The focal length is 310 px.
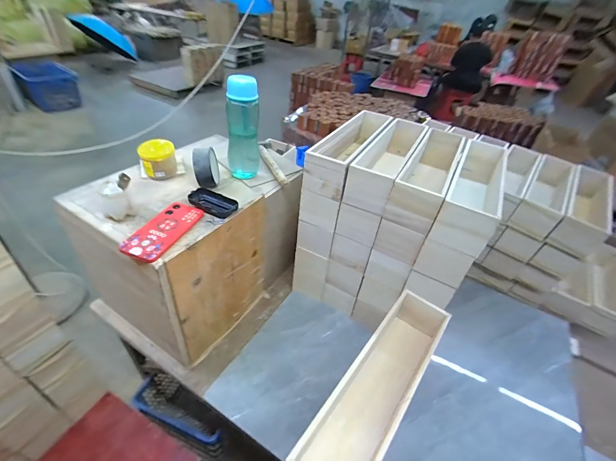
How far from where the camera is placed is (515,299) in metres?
0.974

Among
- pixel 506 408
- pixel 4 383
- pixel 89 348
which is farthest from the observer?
pixel 89 348

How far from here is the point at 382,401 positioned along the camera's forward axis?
0.593m

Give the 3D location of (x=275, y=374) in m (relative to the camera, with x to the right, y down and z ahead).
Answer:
(-0.079, 0.356, 0.754)

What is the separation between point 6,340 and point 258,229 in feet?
1.810

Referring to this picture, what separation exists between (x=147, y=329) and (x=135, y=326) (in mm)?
54

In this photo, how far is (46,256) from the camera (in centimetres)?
136.7

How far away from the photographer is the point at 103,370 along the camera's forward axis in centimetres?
127.6

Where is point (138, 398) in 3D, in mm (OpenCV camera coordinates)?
(-592, 586, 1064)

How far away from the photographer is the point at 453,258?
617mm

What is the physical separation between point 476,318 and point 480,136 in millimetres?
622

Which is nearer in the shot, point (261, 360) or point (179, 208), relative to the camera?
point (179, 208)

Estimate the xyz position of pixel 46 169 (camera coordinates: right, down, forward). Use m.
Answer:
(-1.859, -0.438, 2.173)

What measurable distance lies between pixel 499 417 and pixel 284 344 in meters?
0.542

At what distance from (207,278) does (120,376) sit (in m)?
0.985

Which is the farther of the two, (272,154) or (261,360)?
(272,154)

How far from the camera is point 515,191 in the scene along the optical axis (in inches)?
39.72

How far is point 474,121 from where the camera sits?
2.203 m

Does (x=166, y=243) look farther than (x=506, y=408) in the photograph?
No

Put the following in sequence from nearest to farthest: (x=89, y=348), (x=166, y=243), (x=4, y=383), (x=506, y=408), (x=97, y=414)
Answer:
(x=166, y=243) → (x=4, y=383) → (x=506, y=408) → (x=97, y=414) → (x=89, y=348)

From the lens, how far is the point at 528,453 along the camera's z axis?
0.655 metres

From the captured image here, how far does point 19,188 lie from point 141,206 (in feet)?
7.353

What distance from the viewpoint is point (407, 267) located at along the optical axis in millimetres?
699
